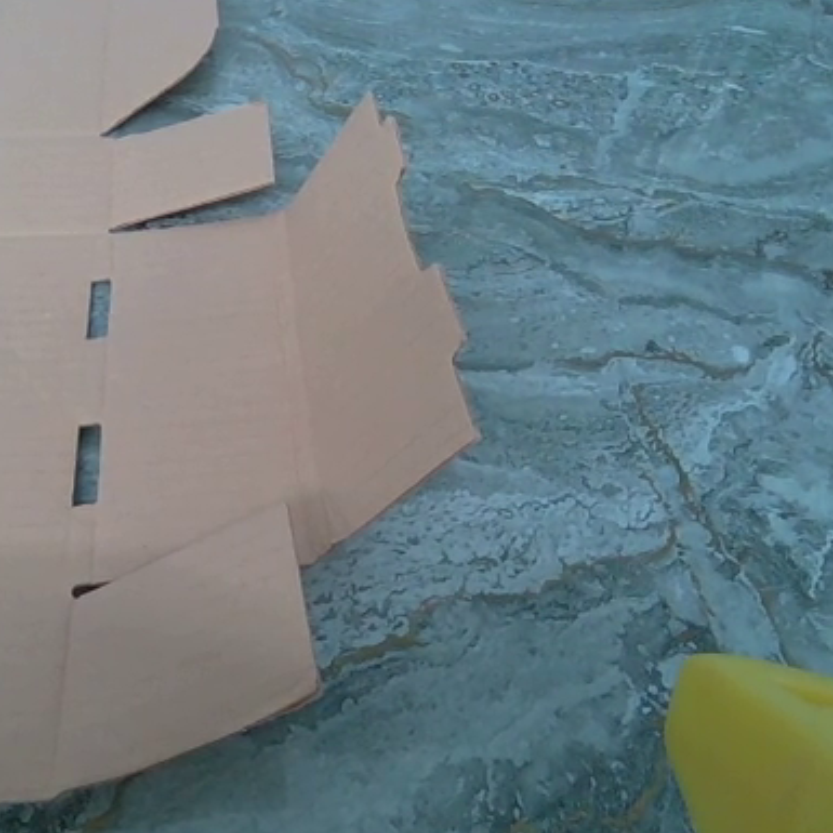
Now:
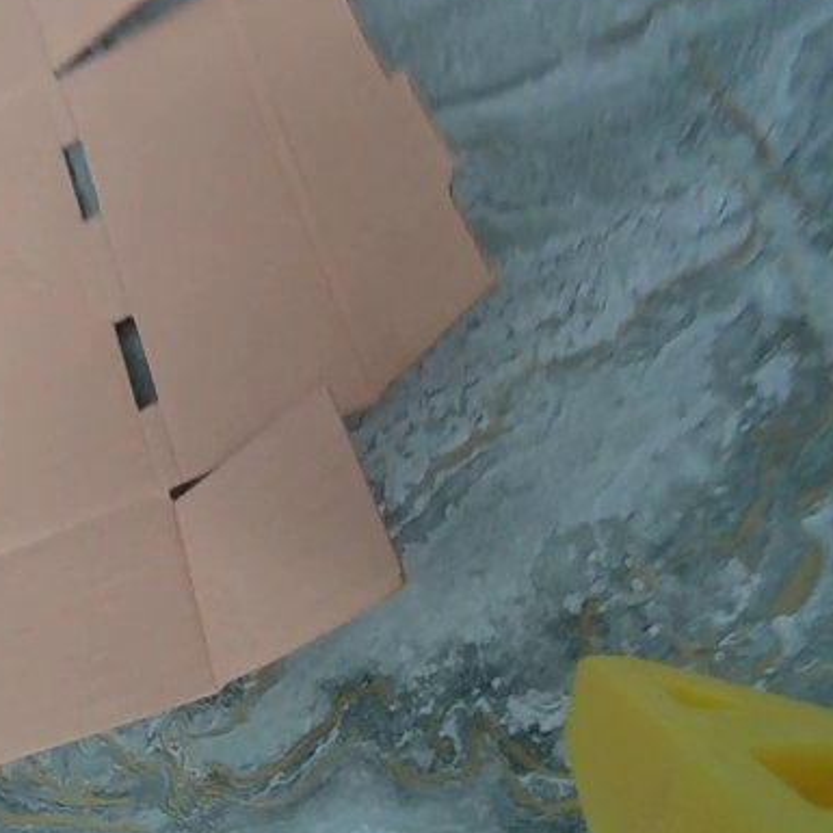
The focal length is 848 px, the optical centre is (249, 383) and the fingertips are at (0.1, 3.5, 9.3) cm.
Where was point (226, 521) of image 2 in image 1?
[129, 617]
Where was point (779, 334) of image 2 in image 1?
[686, 634]
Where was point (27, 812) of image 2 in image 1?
out of view
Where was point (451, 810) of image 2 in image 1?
out of view
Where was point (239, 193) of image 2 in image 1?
[236, 364]
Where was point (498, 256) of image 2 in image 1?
[450, 490]
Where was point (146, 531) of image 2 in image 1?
[32, 616]
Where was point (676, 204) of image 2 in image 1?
[609, 500]
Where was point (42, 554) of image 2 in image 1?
out of view
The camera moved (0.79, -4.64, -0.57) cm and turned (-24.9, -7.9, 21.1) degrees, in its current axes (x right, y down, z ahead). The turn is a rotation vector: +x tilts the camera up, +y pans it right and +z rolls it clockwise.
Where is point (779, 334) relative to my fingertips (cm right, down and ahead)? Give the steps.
Same point in image 1: (686, 634)
Lens distortion: small
Without the rotation = (686, 634) rotated by (24.9, 7.9, -21.1) degrees = (848, 56)
Parallax in y = 56 - 334 = -278 px
Pixels from centre = 56 - 383 = -327 px
Depth = (focal length · move down - pixels from centre · move ahead) / parallax = (848 · (-4.64) - (-327) · (-0.57)) / (-278) = (-3934.72 - 186.39) / (-278) = -4121.11 / (-278) = 14.8 cm
Right of the camera ≈ 9.4 cm
Down from the camera ≈ -0.9 cm
Offset = (right, down, depth) - fingertips = (9.4, -0.9, 14.8) - (0.1, 3.5, 9.3) = (9.3, -4.4, 5.5) cm
Would closing now pinch that exact spot? no
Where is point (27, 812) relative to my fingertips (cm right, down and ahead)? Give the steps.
Same point in image 1: out of view, so can't triangulate
Estimated depth ≈ 16.8 cm
Right of the camera = (x - centre x) · depth / focal length = (27 - 249) · 16.8 / 848 = -4.4 cm
Down from the camera = (y - centre y) · depth / focal length = (812 - 383) · 16.8 / 848 = 8.5 cm
Offset = (right, down, depth) - fingertips = (-4.4, 8.5, 16.8) - (0.1, 3.5, 9.3) = (-4.5, 5.0, 7.5) cm
Would closing now pinch that exact spot? no
